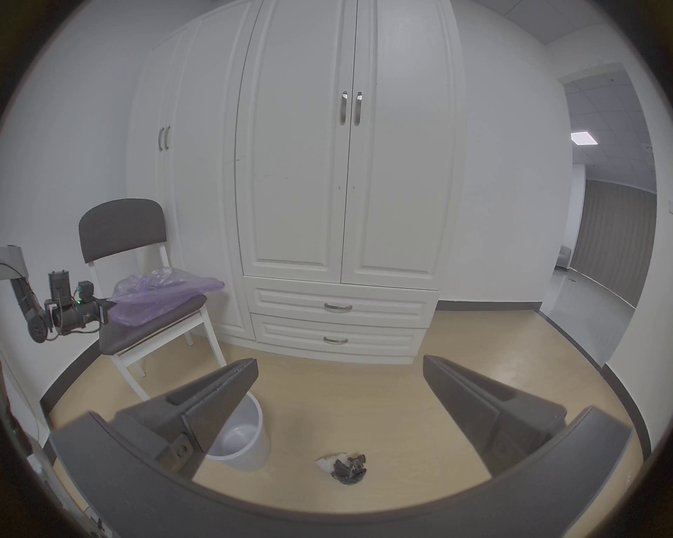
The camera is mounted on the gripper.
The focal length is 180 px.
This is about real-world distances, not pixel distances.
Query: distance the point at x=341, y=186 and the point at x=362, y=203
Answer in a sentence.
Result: Between the point at x=341, y=186 and the point at x=362, y=203, the distance is 8.8 centimetres.
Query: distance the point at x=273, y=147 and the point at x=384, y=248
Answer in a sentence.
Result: Between the point at x=273, y=147 and the point at x=384, y=248, the distance is 51.0 centimetres.
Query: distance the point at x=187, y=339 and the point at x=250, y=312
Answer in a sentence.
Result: Between the point at x=187, y=339 and the point at x=250, y=312, the distance is 48.1 centimetres.
